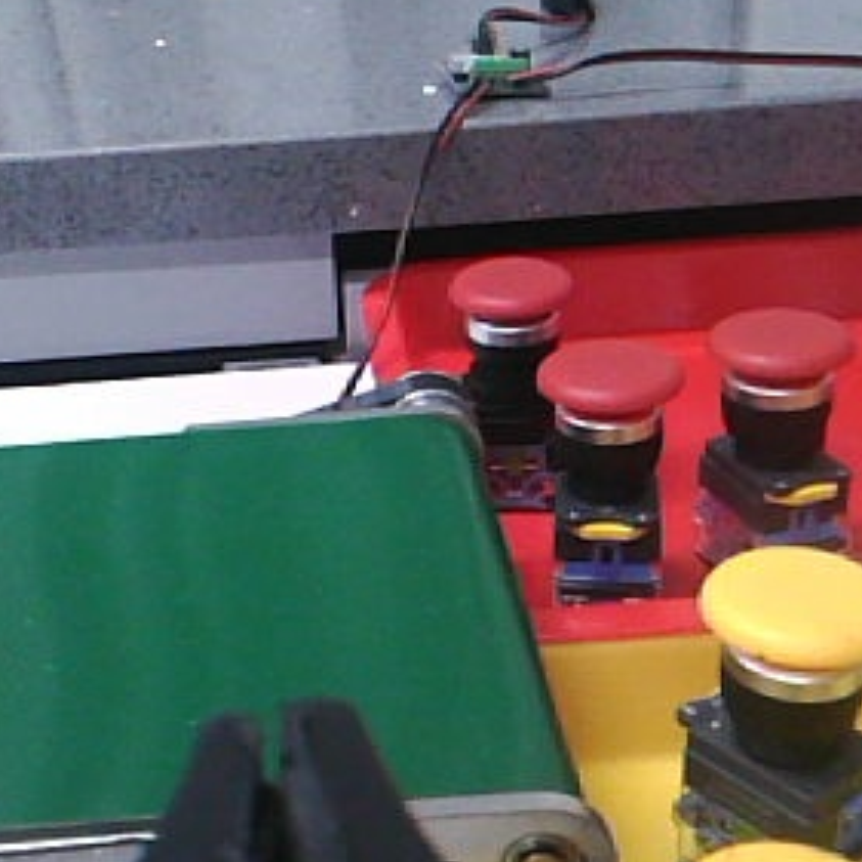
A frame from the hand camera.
Query: Let's figure out how wide the red button at [618, 381] is. In cm, please. Answer in a sentence.
Result: To fit around the red button at [618, 381], the fingers should spread 3.7 centimetres.
